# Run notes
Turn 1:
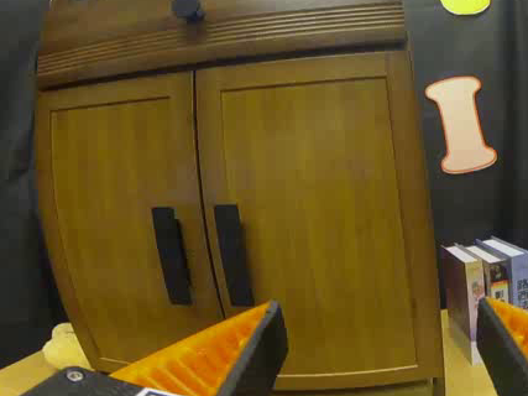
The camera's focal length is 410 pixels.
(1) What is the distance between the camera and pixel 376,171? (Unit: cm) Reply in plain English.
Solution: The depth is 47.7 centimeters.
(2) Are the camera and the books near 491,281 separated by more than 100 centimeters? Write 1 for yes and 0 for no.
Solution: 0
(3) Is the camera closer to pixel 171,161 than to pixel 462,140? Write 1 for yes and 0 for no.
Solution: 1
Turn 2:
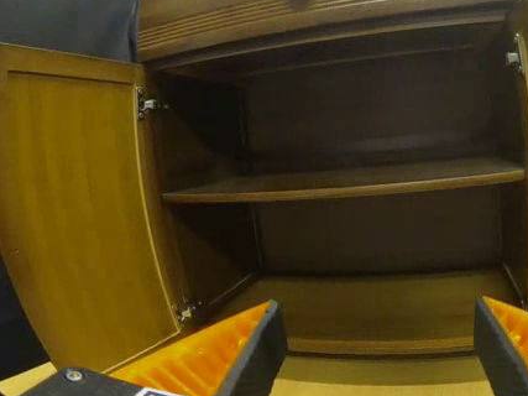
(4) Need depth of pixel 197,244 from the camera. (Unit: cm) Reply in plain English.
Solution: About 81.4 centimeters from the camera.
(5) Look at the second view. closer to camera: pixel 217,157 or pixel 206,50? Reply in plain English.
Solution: Pixel 206,50 is closer to the camera.
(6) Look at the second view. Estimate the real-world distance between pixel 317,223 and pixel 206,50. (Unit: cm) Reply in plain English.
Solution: I get 61.5 centimeters.
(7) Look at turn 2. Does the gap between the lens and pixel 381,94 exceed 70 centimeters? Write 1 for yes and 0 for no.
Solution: 1
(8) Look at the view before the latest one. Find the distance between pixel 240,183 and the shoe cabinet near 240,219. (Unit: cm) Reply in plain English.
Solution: Just about 5.2 centimeters.
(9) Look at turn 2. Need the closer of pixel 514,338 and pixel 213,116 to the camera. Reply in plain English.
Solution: Pixel 514,338 is closest.
